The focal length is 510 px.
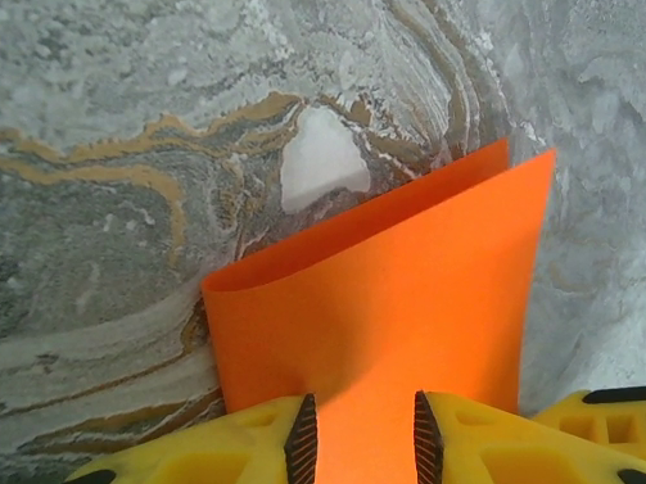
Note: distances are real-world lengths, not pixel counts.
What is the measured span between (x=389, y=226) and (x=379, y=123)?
21mm

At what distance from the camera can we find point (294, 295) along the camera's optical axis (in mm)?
87

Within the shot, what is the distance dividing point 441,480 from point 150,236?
0.051m

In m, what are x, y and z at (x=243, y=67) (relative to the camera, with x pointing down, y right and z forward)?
(-0.027, -0.012, 0.077)

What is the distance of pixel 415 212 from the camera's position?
0.109 meters

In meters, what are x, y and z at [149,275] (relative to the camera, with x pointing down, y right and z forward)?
(0.005, -0.025, 0.073)

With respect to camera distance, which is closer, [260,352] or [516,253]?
[260,352]

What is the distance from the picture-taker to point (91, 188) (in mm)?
66

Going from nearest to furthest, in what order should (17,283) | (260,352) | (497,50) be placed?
1. (17,283)
2. (260,352)
3. (497,50)

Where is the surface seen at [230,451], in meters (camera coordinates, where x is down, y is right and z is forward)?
(0.029, -0.013, 0.071)

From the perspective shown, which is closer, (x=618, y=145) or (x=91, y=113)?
(x=91, y=113)

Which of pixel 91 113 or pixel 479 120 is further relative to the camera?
pixel 479 120

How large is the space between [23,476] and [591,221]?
0.598 feet

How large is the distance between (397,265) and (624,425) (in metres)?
0.097

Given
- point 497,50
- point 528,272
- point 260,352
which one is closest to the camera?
point 260,352

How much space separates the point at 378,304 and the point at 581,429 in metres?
0.091

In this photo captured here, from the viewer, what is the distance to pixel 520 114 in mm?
134

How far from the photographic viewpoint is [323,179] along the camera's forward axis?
0.091 m

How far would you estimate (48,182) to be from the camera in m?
0.063

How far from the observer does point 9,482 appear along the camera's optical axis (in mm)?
66

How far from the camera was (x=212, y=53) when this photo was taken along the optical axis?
0.241ft

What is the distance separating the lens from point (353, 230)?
98 mm

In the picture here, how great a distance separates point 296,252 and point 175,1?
0.141 ft
